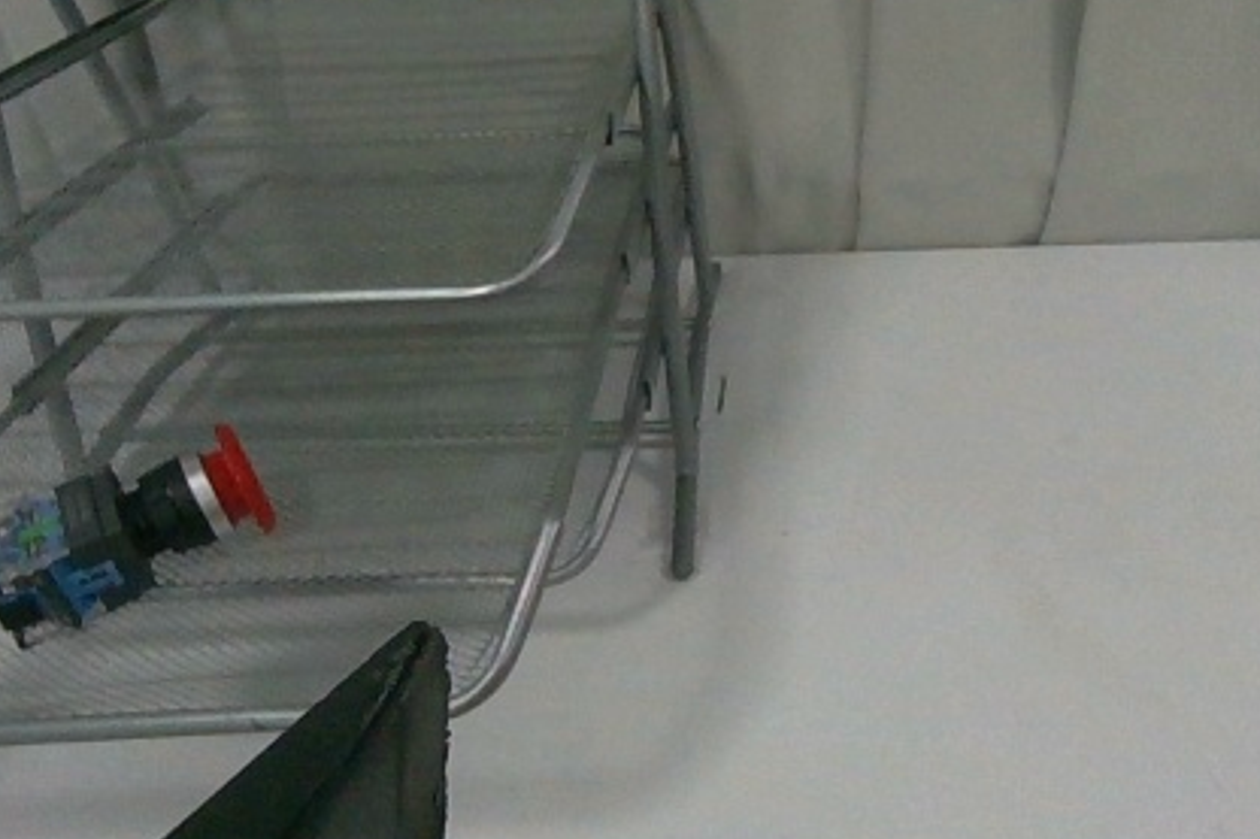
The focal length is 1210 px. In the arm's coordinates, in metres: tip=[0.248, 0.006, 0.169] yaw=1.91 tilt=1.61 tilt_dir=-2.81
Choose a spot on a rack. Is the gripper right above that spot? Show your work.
Rack: pixel (652, 222)
Spot straight below the gripper: below the picture
Offset right in the picture ≈ -0.071 m
Offset up in the picture ≈ 0.387 m
Picture right, in the arm's axes = (cos(yaw), sin(yaw)) = (cos(1.91), sin(1.91)) = (-0.333, 0.943)
Picture up, in the arm's axes = (-sin(yaw), cos(yaw)) = (-0.943, -0.333)
Move = offset right × picture right + offset up × picture up = -0.071 × (-0.333, 0.943) + 0.387 × (-0.943, -0.333) = (-0.341, -0.196) m
Goal = tip + move = (0.248, 0.006) + (-0.341, -0.196) = (-0.093, -0.190) m
Distance to move = √((-0.341)² + (-0.196)²) = 0.393 m
Lined up (within 0.02 m)? 0.393 ≥ 0.02, so no
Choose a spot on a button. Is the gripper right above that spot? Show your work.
Button: pixel (116, 528)
Spot straight below the gripper: below the picture
Offset right in the picture ≈ -0.219 m
Offset up in the picture ≈ 0.218 m
Picture right, in the arm's axes = (cos(yaw), sin(yaw)) = (cos(1.91), sin(1.91)) = (-0.333, 0.943)
Picture up, in the arm's axes = (-sin(yaw), cos(yaw)) = (-0.943, -0.333)
Move = offset right × picture right + offset up × picture up = -0.219 × (-0.333, 0.943) + 0.218 × (-0.943, -0.333) = (-0.133, -0.279) m
Goal = tip + move = (0.248, 0.006) + (-0.133, -0.279) = (0.115, -0.273) m
Distance to move = √((-0.133)² + (-0.279)²) = 0.309 m
Lined up (within 0.02 m)? 0.309 ≥ 0.02, so no
